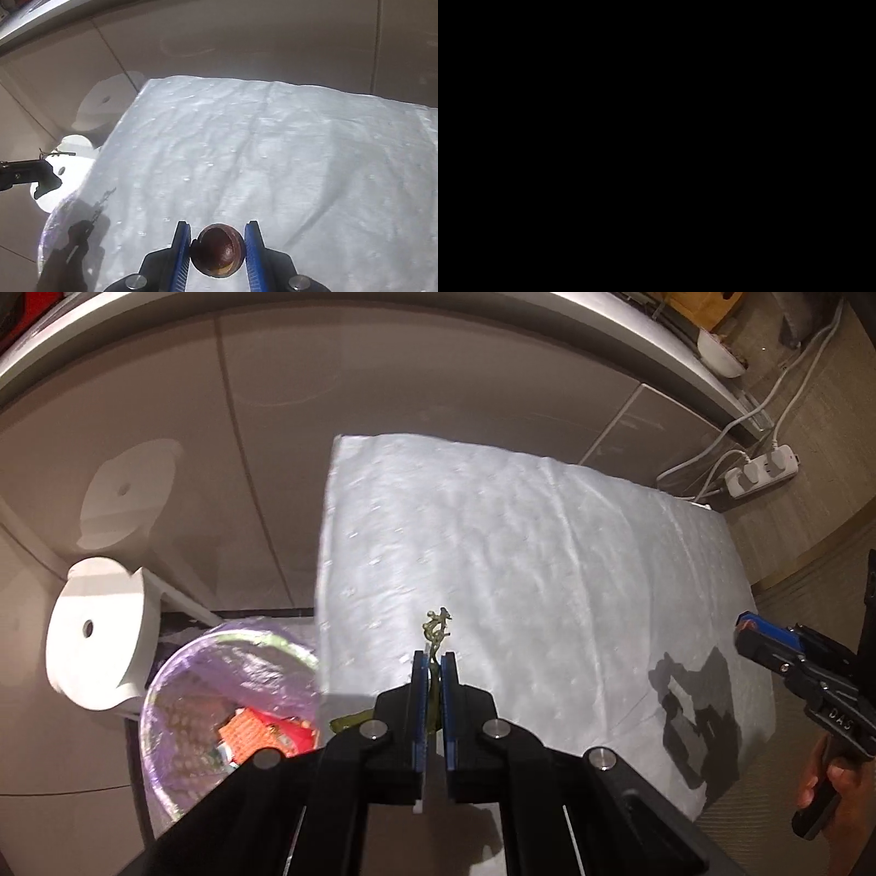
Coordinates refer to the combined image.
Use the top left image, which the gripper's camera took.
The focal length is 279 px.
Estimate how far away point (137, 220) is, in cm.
26.8
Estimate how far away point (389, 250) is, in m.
0.181
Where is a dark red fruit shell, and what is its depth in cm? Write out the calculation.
Location: (218, 249)
Edges: (199, 234), (239, 268)
Apparent size = √((239 − 199)² + (268 − 234)²) = 52 px
Actual size ≈ 2.3 cm
Depth = focal length × actual size ÷ apparent size = 279 × 2.3 ÷ 52 = 12.3 cm
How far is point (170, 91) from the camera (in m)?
0.370
